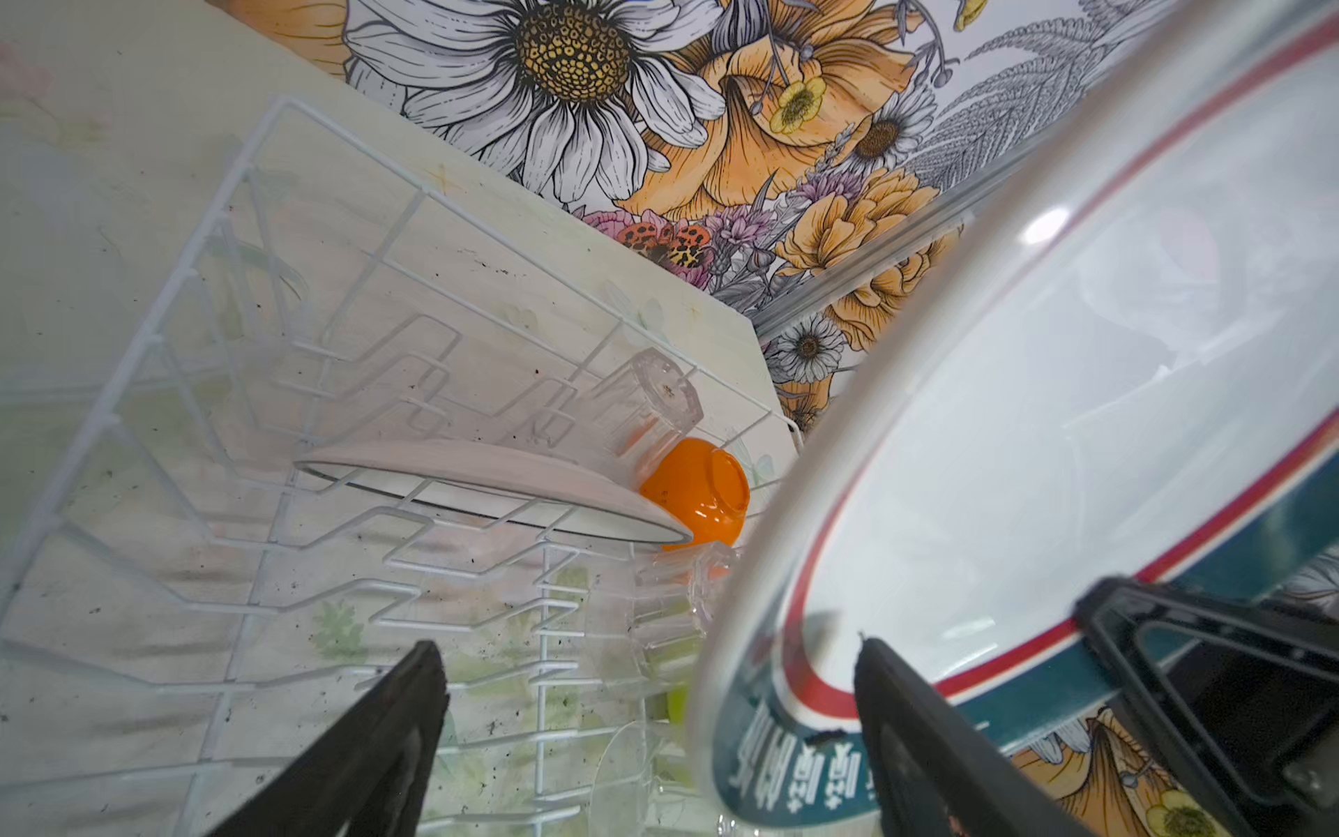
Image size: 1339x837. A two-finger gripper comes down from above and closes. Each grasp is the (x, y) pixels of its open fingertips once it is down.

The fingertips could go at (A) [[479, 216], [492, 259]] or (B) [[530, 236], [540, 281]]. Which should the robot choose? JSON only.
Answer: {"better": "A", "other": "off_balance"}

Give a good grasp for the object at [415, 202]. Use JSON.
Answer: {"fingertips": [[481, 215], [490, 263]]}

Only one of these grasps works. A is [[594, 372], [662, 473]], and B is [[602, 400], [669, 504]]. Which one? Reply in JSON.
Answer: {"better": "A", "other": "slips"}

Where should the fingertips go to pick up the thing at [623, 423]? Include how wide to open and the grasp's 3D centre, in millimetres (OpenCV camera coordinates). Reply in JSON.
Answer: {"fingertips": [[612, 356], [673, 467]], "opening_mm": 90, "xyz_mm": [-7, 6, 354]}

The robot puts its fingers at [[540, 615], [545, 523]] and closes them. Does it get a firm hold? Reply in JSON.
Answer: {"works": true}

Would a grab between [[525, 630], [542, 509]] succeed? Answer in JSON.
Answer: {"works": false, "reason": "blocked"}

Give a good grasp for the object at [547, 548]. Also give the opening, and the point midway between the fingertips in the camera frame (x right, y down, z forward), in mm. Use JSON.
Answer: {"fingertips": [[526, 609], [536, 523]], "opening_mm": 55, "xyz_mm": [-84, 103, 323]}

